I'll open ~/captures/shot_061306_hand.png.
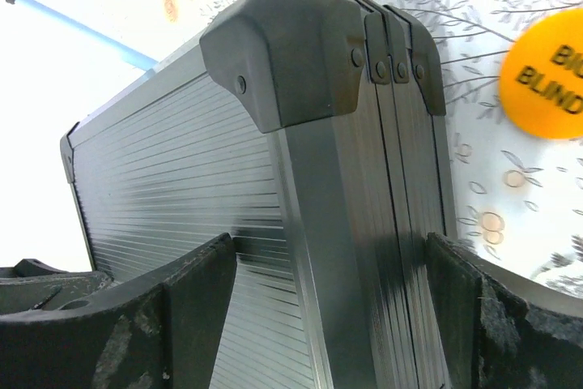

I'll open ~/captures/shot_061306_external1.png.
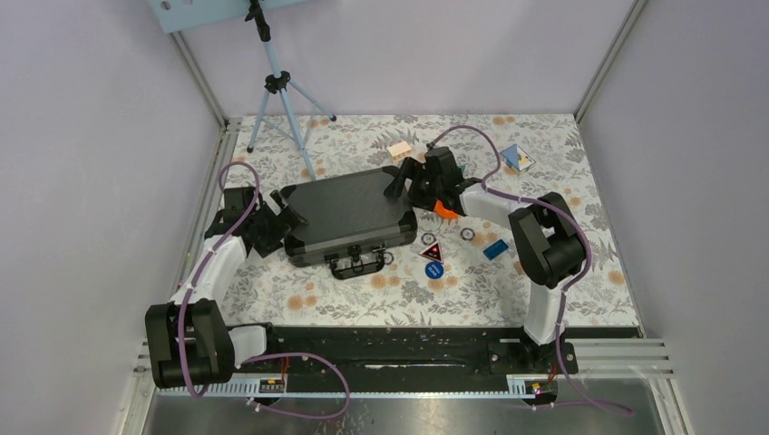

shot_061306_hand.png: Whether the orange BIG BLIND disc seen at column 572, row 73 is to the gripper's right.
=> Yes
